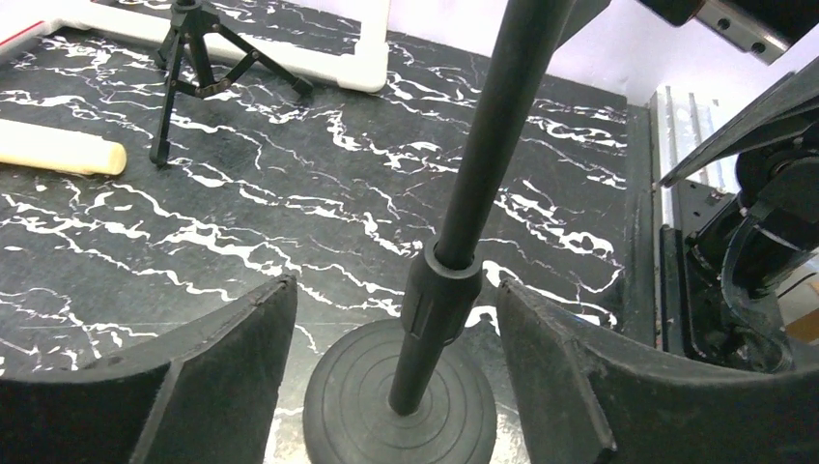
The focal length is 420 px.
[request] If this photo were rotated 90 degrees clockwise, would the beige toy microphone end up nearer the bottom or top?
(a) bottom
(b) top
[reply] b
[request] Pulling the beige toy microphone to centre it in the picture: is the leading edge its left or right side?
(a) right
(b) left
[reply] a
